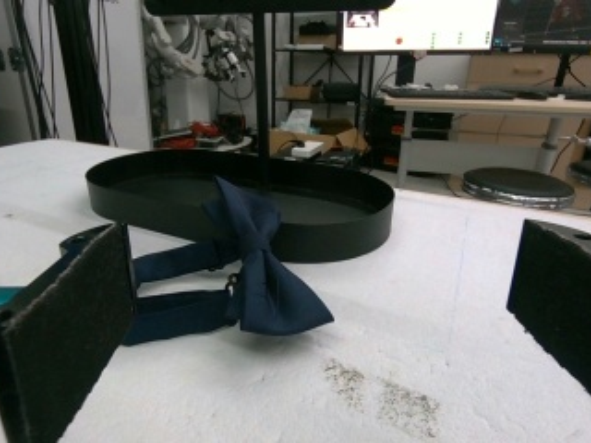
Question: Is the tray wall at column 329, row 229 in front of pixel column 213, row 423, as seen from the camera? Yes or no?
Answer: No

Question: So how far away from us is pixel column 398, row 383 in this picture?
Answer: 17.9 centimetres

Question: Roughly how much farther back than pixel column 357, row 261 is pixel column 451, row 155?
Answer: 157.6 centimetres

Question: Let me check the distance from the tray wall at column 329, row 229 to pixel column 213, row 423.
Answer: 14.7 centimetres

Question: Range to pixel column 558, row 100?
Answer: 143.9 centimetres

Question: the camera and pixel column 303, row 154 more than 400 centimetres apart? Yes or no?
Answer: No

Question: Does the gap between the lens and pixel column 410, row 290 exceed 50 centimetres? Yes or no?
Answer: No

